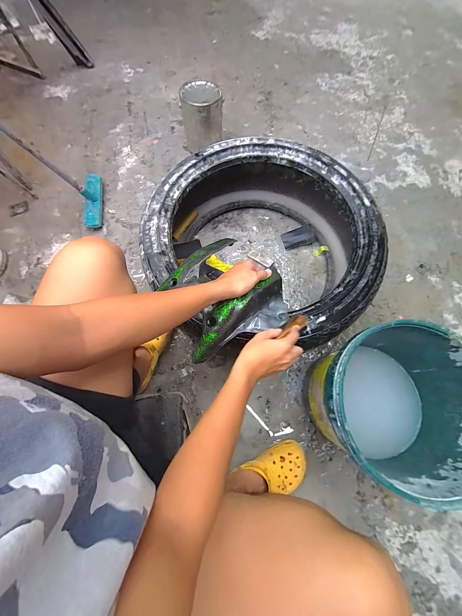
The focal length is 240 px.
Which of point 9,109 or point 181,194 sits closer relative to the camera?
point 181,194

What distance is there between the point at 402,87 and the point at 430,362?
1.524 meters

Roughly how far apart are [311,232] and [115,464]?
88.5 centimetres

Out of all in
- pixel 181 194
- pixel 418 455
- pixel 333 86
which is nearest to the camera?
pixel 418 455

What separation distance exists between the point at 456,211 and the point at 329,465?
1101mm

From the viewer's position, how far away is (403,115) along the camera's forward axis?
1168mm

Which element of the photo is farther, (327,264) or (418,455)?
(327,264)

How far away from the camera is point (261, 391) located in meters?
0.732

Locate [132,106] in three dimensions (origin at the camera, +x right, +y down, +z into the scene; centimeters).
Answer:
(-50.2, -102.6, 119.9)

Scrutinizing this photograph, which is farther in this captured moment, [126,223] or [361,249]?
[126,223]

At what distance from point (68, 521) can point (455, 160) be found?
166.0 centimetres

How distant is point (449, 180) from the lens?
102.0cm

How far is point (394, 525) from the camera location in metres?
0.622

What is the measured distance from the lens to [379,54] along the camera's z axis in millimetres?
1343

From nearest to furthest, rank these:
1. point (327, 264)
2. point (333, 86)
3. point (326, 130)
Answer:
point (327, 264) → point (326, 130) → point (333, 86)

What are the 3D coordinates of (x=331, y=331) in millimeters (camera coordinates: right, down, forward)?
(233, 55, 545)

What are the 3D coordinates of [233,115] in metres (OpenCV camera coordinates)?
(0.014, -0.945, 1.156)

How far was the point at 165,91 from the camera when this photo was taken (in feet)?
3.980

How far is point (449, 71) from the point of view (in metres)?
1.289

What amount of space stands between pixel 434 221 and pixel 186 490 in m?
1.238

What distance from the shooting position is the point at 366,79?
1.261m

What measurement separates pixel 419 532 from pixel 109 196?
1497 mm

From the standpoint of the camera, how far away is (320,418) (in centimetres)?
59.3
